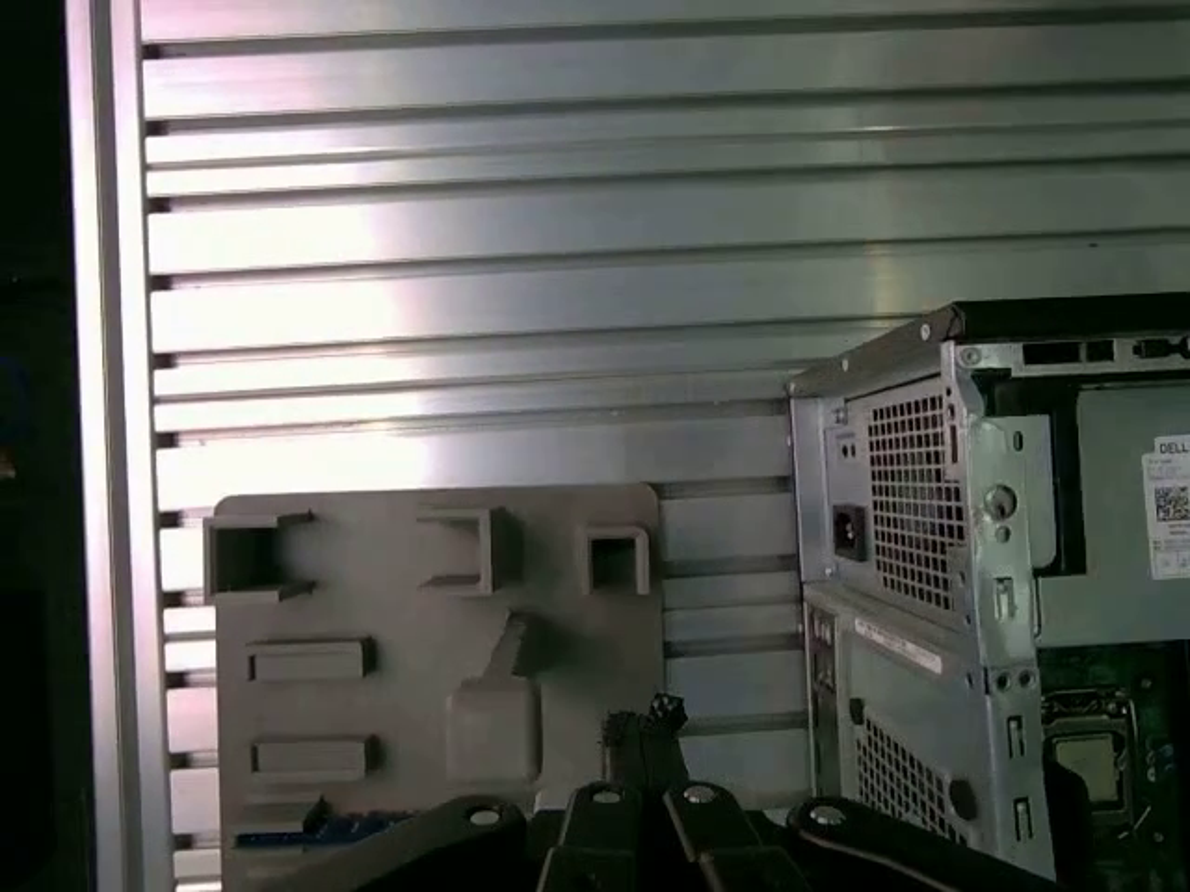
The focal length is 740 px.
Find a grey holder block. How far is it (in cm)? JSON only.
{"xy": [614, 552], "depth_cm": 35.2}
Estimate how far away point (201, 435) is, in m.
0.369
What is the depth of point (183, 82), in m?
0.372
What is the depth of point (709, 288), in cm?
37.5
